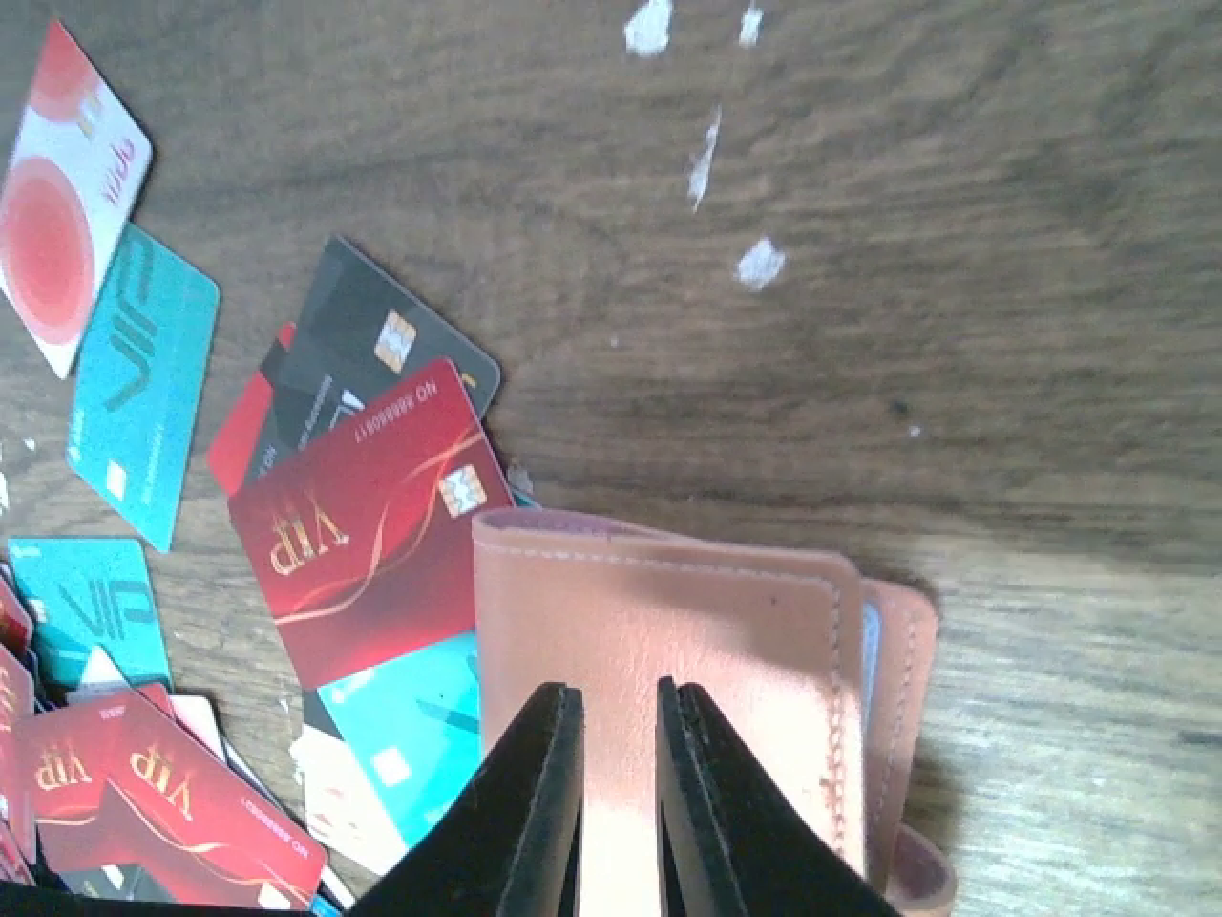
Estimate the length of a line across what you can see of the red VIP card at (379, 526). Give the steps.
Physical span ~ 5.4 cm
Edges: (337, 427), (429, 643)
Span in pixels = sqrt((429 - 337)**2 + (643 - 427)**2) = 235 px
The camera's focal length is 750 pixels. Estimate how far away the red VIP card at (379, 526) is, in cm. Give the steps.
Depth = focal length * physical span / span in pixels = 750 * 5.4 / 235 = 17.2 cm
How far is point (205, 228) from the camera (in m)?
0.18
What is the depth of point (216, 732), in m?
0.22
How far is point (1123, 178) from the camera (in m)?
0.10
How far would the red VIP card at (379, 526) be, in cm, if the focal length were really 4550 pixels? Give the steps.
Depth = focal length * physical span / span in pixels = 4550 * 5.4 / 235 = 104.6 cm
